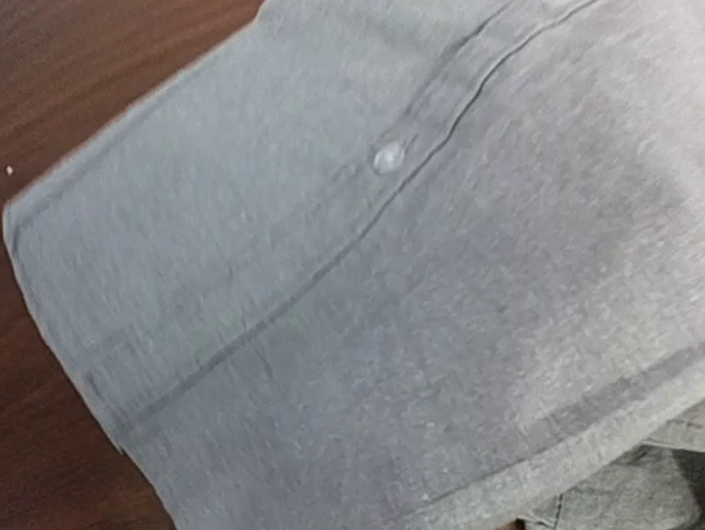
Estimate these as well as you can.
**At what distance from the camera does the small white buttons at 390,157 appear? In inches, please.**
7.2 in.

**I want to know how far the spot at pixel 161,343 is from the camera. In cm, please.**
18.4 cm.

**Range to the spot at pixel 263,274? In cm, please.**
18.5 cm.

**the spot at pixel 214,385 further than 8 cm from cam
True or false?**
True.

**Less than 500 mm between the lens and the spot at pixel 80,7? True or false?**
True.

